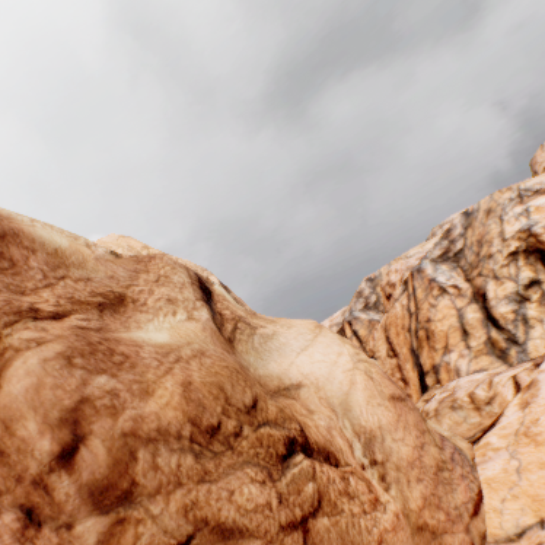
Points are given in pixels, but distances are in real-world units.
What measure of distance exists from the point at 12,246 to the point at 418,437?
32.8ft

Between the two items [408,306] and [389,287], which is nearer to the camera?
[408,306]

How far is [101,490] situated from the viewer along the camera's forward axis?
6389 mm

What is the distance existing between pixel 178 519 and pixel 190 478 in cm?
69

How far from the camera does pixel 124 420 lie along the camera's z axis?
7253 mm

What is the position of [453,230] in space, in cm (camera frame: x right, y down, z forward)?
(1238, -256, 3356)

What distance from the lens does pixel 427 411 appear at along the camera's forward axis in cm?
1828

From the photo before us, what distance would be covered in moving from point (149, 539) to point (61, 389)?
2.69m

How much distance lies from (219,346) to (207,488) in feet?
11.0

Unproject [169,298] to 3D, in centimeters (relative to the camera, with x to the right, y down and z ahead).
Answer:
(-232, 63, 1037)

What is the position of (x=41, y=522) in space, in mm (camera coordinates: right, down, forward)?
(-3208, 3464, 5865)

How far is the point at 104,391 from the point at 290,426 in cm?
375

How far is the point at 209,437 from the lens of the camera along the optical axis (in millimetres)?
7921

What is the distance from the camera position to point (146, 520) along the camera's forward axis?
646cm

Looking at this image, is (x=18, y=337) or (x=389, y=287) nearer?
(x=18, y=337)

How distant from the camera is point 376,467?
953 cm

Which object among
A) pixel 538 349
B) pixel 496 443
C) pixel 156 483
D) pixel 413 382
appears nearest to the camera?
pixel 156 483

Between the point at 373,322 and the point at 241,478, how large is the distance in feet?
125

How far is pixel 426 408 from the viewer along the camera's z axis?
18.6 m

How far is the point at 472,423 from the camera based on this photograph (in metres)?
15.9

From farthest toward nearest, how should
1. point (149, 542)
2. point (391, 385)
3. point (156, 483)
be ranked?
point (391, 385) > point (156, 483) > point (149, 542)

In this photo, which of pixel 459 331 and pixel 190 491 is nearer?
pixel 190 491

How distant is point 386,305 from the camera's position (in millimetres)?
42936
